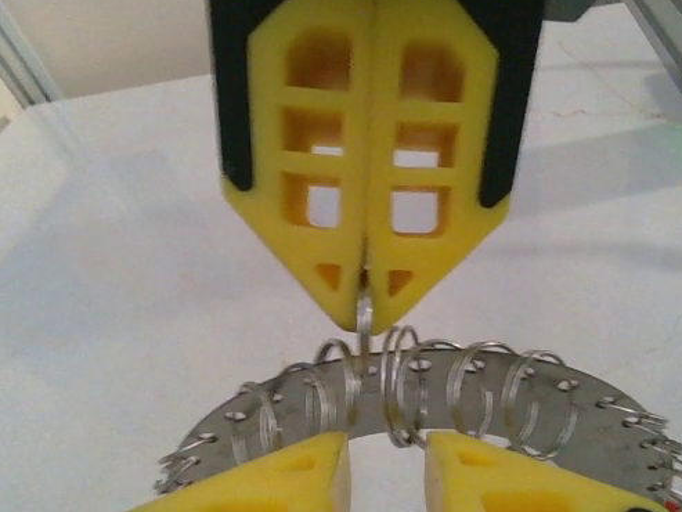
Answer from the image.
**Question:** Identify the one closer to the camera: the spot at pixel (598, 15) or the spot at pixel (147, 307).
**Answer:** spot at pixel (147, 307)

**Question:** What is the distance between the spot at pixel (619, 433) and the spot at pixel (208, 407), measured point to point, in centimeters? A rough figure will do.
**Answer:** 22

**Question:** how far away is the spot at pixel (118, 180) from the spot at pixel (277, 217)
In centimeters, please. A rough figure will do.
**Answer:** 45

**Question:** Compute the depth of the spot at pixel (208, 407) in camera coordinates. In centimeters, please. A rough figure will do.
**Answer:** 29

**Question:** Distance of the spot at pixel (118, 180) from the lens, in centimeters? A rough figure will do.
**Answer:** 50

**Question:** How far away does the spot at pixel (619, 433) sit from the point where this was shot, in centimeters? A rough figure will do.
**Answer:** 12

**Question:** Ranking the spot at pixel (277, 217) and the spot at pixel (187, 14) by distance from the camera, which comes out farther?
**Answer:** spot at pixel (187, 14)

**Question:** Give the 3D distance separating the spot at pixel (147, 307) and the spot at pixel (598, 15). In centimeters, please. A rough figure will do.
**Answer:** 48

